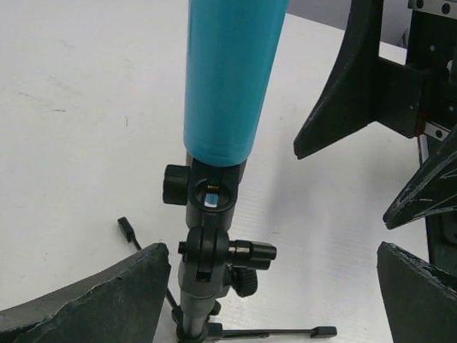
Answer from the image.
How big is the sideways gap from the hand to the black tripod stand at [222, 262], and which way? -> left: 2.0 centimetres
